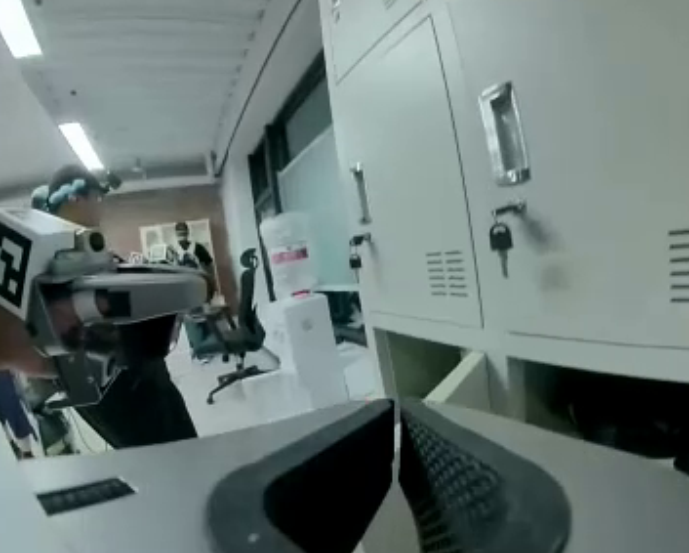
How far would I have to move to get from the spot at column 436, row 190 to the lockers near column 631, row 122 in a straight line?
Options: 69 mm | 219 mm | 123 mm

219 mm

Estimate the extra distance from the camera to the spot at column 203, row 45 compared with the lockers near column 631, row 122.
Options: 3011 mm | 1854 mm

1854 mm

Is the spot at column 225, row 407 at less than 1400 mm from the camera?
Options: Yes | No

No

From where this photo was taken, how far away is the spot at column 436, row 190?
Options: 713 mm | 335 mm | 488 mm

335 mm

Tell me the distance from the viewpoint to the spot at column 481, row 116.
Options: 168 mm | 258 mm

258 mm

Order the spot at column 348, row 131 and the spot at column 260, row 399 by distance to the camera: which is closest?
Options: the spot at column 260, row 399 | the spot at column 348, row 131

the spot at column 348, row 131

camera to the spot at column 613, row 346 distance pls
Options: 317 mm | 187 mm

187 mm

